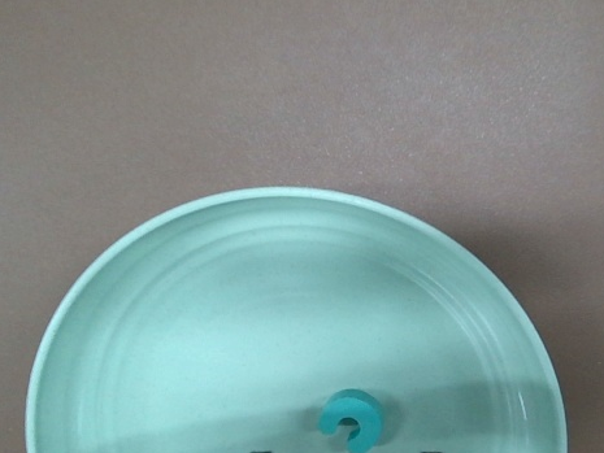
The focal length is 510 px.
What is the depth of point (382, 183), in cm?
18.9
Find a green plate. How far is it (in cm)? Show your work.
Position in the image: (198, 348)
Endpoints: (30, 391), (557, 391)
Size in pixels = 557 - 30 = 527 px
True size ≈ 18.8 cm
Distance from the camera = focal length * true size / size in pixels = 510 * 18.8 / 527 = 18.2 cm
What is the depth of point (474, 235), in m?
0.19
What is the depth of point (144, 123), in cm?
18.8
